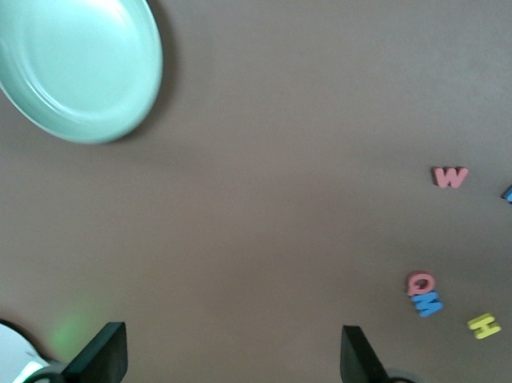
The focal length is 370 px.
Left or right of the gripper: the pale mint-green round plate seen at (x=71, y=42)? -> Left
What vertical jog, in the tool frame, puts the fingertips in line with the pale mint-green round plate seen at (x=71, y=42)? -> 22.3 centimetres up
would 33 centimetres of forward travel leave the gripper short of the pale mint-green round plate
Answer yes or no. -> No
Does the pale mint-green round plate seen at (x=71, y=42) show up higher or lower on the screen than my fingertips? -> Higher
